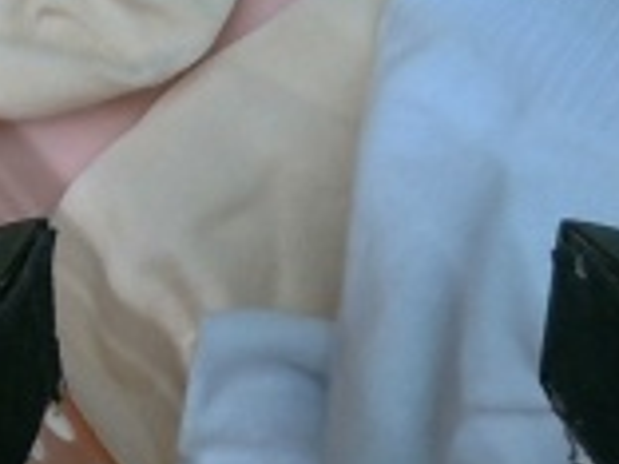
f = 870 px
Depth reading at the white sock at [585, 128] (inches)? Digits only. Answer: 6.0
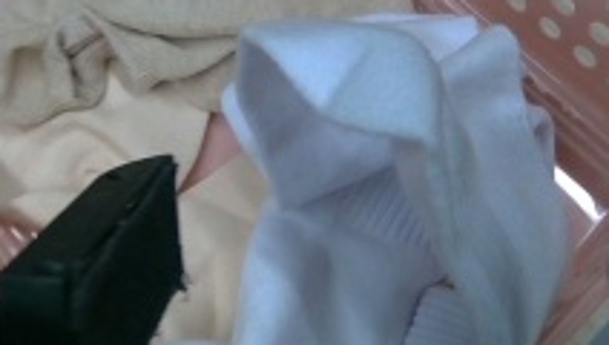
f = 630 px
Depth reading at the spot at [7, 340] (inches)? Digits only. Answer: 2.6
